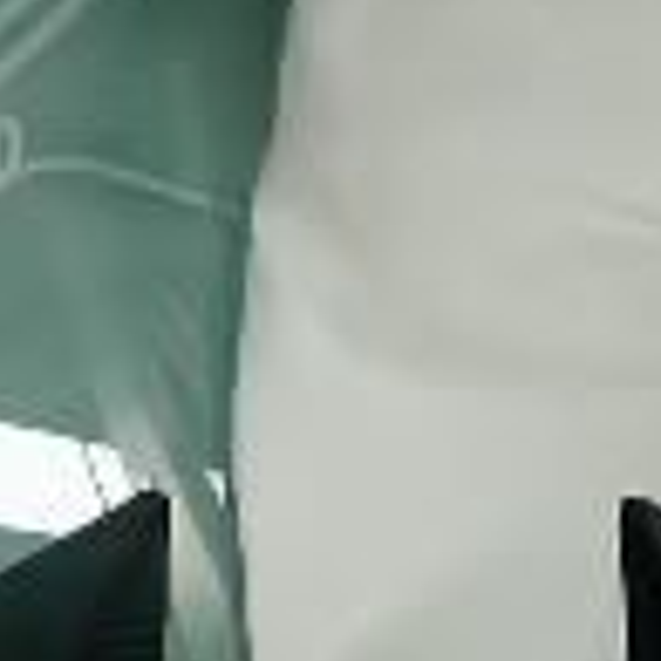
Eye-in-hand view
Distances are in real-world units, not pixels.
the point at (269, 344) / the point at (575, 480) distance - 9.3 centimeters.
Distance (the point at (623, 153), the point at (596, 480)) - 8.1 centimeters.
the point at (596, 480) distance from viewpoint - 33.1 centimeters.
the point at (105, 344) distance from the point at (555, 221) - 8.1 centimeters.
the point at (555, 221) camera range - 27.8 centimeters.
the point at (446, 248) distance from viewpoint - 26.8 centimeters.
